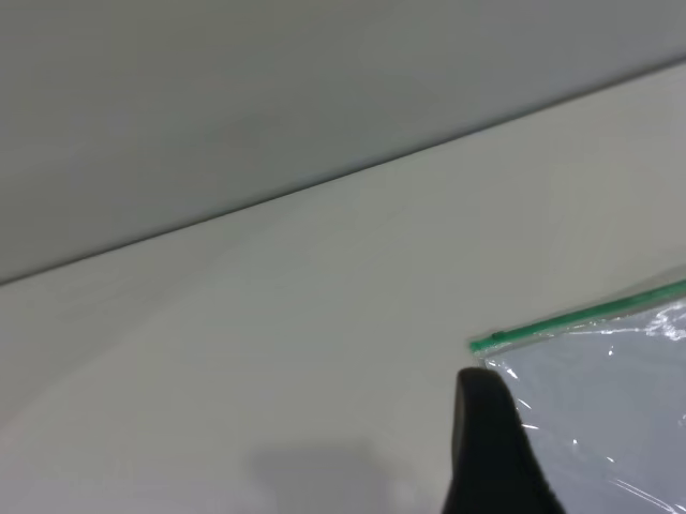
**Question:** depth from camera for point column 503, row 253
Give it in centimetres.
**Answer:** Around 69.2cm.

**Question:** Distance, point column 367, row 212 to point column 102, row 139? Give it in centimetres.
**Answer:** Straight line: 27.8cm.

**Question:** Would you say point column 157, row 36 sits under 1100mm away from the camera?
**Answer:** yes

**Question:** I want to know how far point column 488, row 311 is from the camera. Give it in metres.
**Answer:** Its depth is about 0.672m.

